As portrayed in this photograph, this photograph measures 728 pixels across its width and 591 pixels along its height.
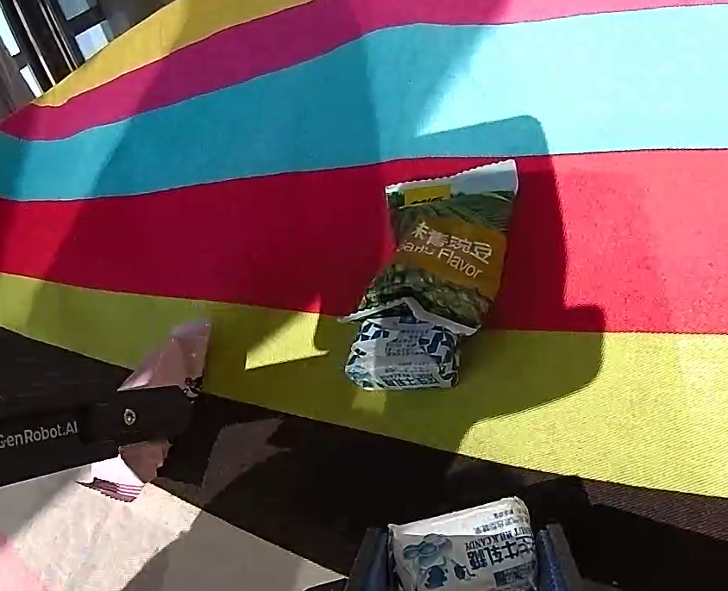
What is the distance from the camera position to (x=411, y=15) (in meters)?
0.22

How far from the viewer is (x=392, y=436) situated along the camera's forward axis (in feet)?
0.53

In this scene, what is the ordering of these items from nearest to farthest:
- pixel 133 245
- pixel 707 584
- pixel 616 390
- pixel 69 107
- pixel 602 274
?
pixel 707 584 < pixel 616 390 < pixel 602 274 < pixel 133 245 < pixel 69 107

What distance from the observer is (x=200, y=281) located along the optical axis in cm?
27.0

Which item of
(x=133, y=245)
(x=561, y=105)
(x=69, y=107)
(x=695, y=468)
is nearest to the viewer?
(x=695, y=468)

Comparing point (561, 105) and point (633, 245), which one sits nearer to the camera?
point (633, 245)

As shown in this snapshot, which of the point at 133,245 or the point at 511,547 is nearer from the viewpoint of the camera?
the point at 511,547

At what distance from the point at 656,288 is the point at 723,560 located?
0.263 ft

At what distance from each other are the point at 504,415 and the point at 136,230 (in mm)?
272

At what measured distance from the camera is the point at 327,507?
0.491 ft

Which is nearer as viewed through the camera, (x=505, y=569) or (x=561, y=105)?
(x=505, y=569)

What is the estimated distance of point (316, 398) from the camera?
0.19 metres

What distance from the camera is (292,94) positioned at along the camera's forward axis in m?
0.27

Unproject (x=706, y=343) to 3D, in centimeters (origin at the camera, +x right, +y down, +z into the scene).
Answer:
(9.1, 0.9, 12.1)

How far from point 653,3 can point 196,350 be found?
23.1 centimetres

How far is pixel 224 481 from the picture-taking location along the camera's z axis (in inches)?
6.84

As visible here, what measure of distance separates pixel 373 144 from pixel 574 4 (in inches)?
4.14

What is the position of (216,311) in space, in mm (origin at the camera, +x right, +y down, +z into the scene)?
(-71, 5, 251)

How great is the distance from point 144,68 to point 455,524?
0.40 metres

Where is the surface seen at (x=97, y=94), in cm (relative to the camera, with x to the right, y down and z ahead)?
(-23.8, -18.8, 40.5)

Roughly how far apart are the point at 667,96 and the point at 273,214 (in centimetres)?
18.1

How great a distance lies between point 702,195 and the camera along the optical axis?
14.0 centimetres

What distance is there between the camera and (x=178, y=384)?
0.671 feet
